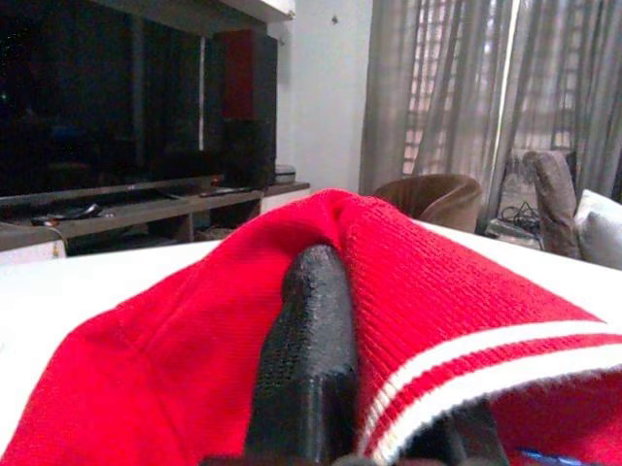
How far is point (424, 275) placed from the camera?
0.205 feet

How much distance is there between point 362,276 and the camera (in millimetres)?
69

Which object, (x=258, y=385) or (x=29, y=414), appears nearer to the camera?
(x=258, y=385)

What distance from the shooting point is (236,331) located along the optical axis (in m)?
0.102

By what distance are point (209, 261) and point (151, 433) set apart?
0.048 meters

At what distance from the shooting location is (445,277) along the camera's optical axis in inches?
2.44

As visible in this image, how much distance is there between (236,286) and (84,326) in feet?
0.180

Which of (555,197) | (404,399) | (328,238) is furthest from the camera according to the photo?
(555,197)

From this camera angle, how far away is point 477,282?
61 mm

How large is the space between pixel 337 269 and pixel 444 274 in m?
0.021

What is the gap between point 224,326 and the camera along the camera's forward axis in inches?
4.01

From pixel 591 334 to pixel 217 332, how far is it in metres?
0.080

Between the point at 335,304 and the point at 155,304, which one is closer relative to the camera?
the point at 335,304

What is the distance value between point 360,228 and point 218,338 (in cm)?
5.0

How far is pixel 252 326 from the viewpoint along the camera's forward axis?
0.101 metres

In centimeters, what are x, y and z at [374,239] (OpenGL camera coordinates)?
(1.1, -0.1, -7.3)

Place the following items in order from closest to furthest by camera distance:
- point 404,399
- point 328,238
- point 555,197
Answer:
point 404,399
point 328,238
point 555,197

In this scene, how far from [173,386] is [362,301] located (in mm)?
70

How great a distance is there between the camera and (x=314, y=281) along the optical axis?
2.77 inches

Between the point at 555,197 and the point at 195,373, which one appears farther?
the point at 555,197

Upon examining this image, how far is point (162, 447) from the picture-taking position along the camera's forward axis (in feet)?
0.340

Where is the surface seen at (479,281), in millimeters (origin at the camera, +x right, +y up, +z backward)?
(26, -7, -62)

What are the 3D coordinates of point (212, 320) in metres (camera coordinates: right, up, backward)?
(-0.027, -0.022, -0.102)
